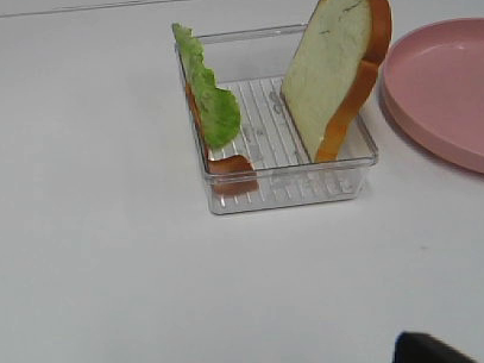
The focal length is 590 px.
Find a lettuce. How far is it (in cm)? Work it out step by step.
Position in the image: (218, 105)
Opposite edges: (195, 38), (227, 142)
Apparent size = √((227 − 195)² + (142 − 38)²) = 109 px
Actual size ≈ 9.1 cm
Distance from the camera = focal length × actual size ÷ apparent size = 590 × 9.1 ÷ 109 = 49.3 cm
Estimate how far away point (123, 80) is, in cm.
59.9
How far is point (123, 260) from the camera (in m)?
0.449
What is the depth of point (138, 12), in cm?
68.3
